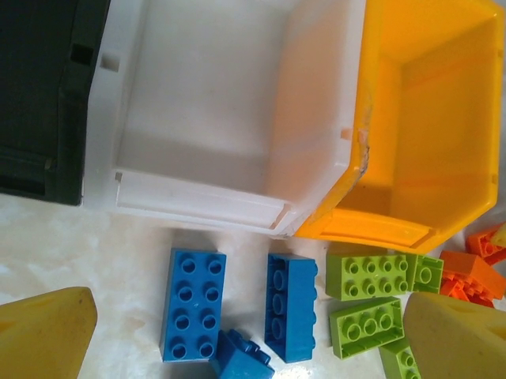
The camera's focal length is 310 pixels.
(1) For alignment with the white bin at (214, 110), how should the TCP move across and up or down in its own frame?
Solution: 0.025 m left, 0.028 m up
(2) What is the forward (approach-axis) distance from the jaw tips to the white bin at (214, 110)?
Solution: 0.147 m
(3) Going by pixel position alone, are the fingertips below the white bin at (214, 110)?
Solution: yes
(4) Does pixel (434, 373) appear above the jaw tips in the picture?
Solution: no
